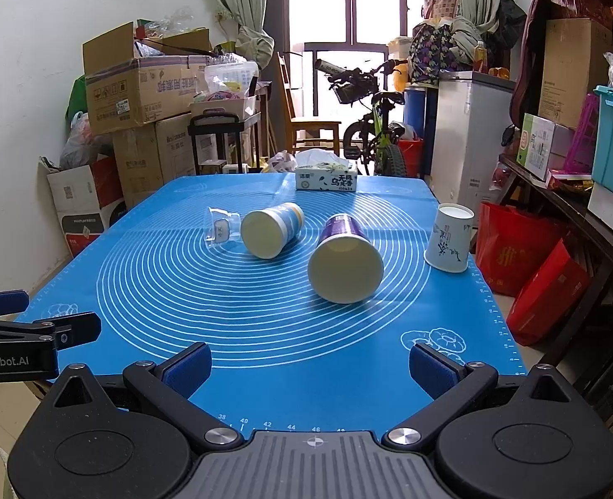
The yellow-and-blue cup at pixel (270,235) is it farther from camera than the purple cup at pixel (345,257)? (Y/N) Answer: Y
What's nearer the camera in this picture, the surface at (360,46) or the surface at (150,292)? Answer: surface at (150,292)
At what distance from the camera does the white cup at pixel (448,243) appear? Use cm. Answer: 38
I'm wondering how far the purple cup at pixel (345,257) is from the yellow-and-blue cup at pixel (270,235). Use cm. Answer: 13
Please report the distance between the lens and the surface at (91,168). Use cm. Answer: 95
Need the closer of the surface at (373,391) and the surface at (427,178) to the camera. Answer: surface at (373,391)
